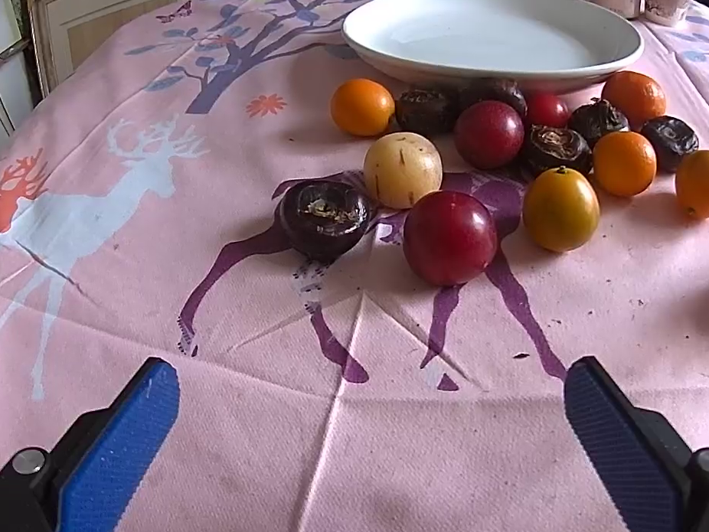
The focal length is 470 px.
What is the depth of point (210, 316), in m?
0.203
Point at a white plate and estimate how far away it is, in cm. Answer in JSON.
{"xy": [438, 34], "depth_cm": 41.3}
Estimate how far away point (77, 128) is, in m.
0.350
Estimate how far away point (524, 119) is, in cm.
26.8
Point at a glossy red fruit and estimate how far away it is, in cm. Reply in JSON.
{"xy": [451, 241], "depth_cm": 18.9}
